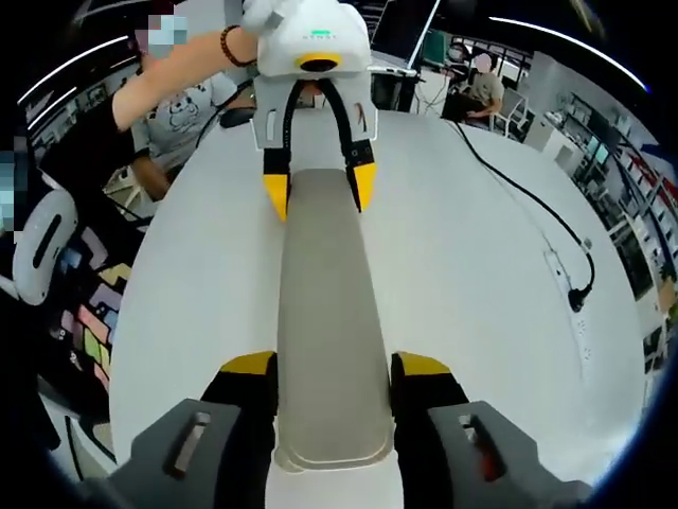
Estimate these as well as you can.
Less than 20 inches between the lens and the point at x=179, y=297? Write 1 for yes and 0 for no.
1
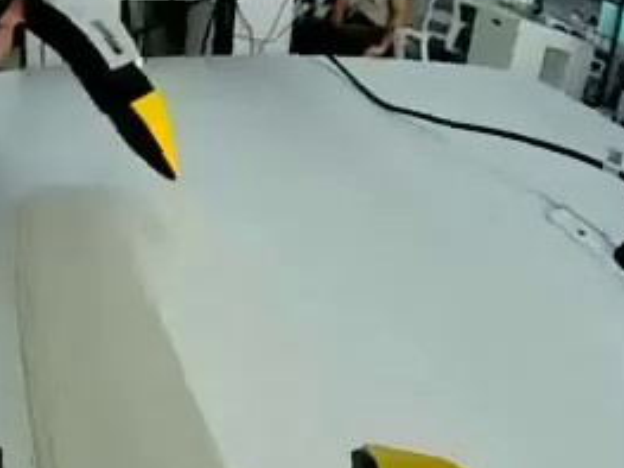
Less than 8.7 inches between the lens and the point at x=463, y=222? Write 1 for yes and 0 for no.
0
